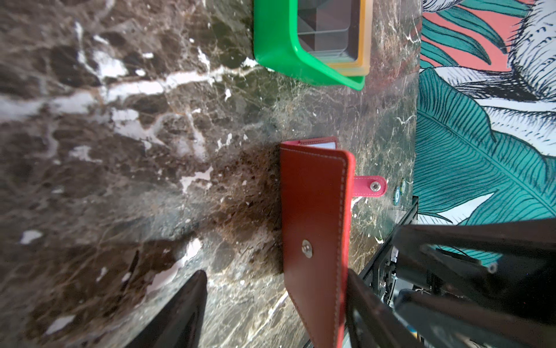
Q: Hooking the marble at 147,120 and towing it rightward across the picture would take it which way, toward the centre or away from the centre?
A: toward the centre
Q: A crop window starts centred on the image; to move it farther from the marble at 147,120, should it slide right or left?
A: right
